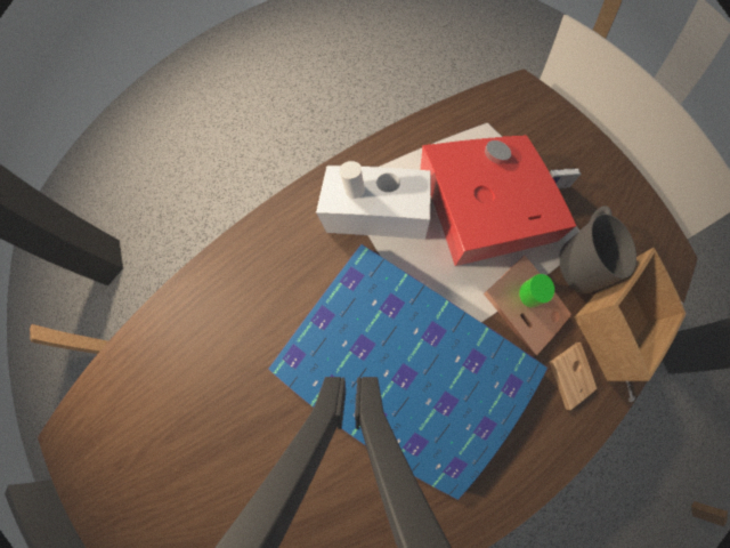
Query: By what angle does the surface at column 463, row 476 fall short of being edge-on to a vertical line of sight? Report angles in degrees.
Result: about 90°
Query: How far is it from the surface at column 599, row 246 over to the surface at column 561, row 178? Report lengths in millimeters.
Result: about 104 mm
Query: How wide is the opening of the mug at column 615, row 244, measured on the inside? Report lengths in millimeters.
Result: about 75 mm
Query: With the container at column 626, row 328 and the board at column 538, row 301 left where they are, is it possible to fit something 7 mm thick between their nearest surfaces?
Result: yes
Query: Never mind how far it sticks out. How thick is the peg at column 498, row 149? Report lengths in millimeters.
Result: about 32 mm
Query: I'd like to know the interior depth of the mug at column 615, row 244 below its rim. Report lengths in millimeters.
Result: about 66 mm
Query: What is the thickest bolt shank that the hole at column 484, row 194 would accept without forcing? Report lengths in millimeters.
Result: about 24 mm
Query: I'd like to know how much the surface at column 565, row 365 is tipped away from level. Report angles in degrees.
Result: about 0°
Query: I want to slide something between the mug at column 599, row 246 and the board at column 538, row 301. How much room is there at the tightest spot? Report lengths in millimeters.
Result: about 32 mm
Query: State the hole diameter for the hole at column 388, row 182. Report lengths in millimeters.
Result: about 27 mm
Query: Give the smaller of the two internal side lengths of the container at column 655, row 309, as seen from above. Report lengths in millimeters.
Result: about 93 mm
